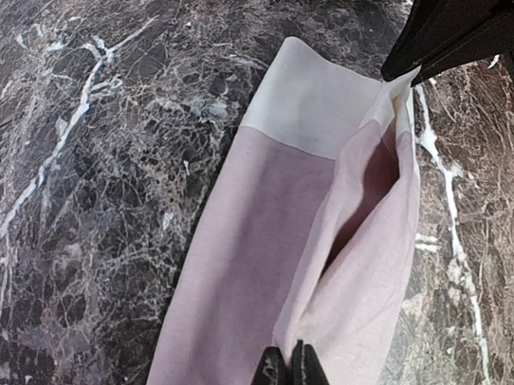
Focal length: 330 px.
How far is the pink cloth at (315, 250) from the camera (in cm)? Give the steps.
Actual span ≈ 10.6 cm
Endpoints: (200, 218), (409, 277)
Apparent span = √((409 − 200)² + (277 − 218)²) = 217 px
Depth = focal length × actual span / apparent span = 330 × 10.6 / 217 = 16.1 cm
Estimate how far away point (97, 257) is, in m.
0.14
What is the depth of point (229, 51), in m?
0.20
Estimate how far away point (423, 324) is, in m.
0.15
